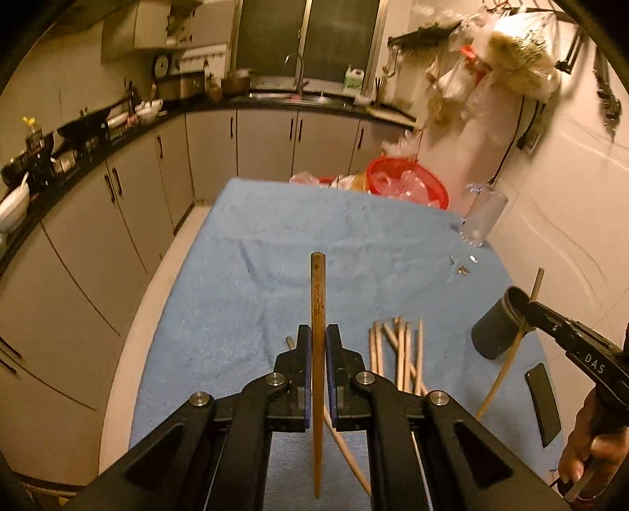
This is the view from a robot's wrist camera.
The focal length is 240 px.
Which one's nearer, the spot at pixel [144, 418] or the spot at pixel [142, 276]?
The spot at pixel [144, 418]
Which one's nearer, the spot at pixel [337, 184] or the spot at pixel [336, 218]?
The spot at pixel [336, 218]
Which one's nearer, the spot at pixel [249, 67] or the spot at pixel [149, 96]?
The spot at pixel [149, 96]
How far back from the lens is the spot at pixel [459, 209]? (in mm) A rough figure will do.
813 mm
